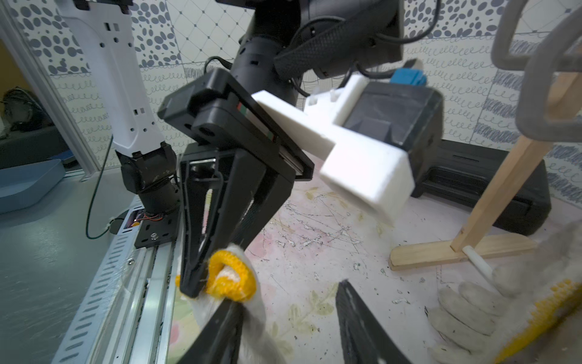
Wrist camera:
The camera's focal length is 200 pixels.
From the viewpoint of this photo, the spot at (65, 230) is 423 mm away.
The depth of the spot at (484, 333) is 218 mm.
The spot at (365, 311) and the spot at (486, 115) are 662 mm apart.
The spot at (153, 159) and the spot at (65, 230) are 263 mm apart.
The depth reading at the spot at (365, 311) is 74 mm.
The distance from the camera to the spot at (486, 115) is 504 mm.
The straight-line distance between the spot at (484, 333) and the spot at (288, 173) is 276 mm.
